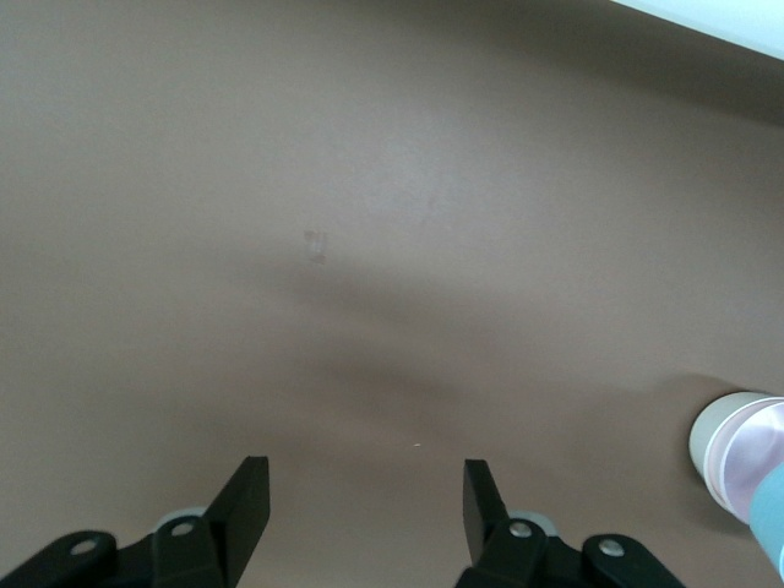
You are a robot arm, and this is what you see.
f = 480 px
Is the gripper going to be short of the white bowl at pixel <717, 430> even after moving 430 millimeters in the direction it points? -> No
Sideways, where's the white bowl at pixel <717, 430> compared to the fingertips? Use millimeters. Leave out the unit. Use signs: + is right. -> 306
